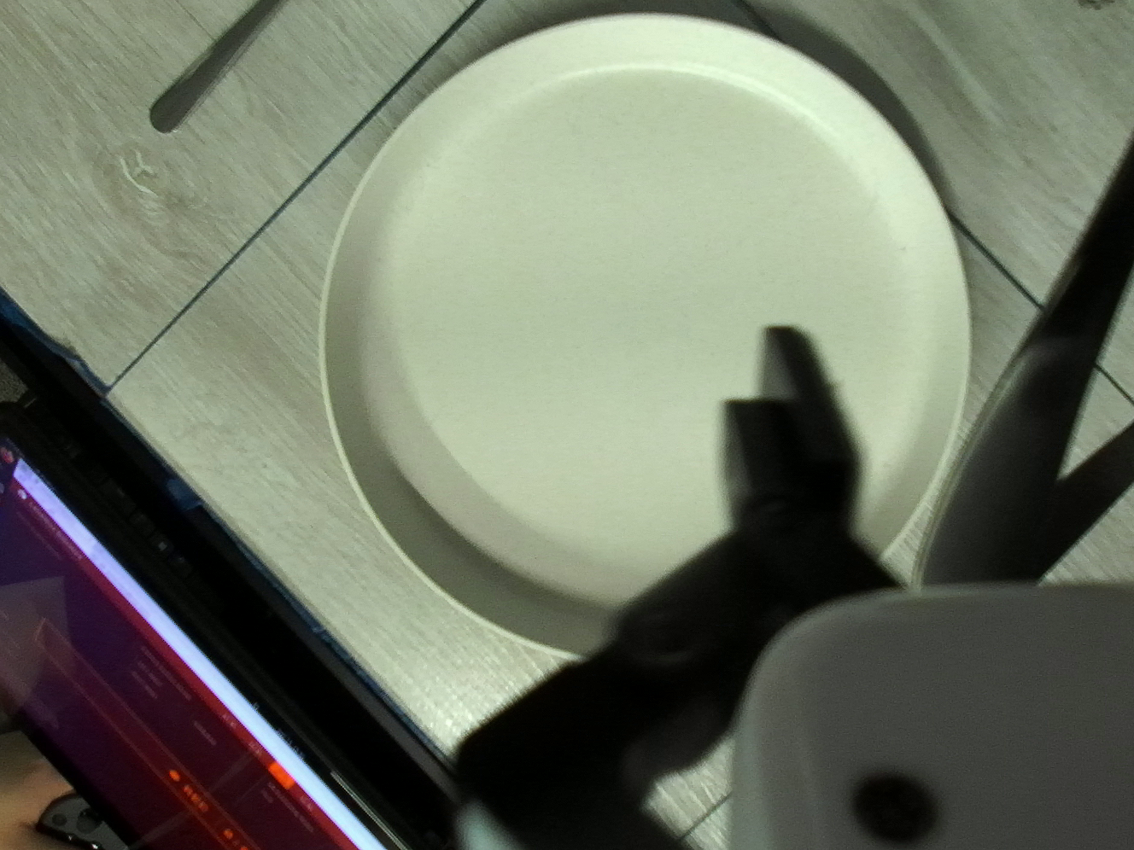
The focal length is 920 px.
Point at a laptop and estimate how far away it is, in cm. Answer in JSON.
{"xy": [195, 771], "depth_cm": 43.2}
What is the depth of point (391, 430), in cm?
38.5
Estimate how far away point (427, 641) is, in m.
0.392
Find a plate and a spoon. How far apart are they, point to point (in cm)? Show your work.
Plate: at (645, 192), depth ≈ 37.7 cm
Spoon: at (172, 106), depth ≈ 39.1 cm
Offset in the image plane ≈ 20.5 cm
Depth offset = 39.1 − 37.7 = 1.4 cm
Total distance = √(offset in the image plane² + depth offset²) = √(20.5² + 1.4²) = 20.5 cm
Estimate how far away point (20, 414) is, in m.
0.387
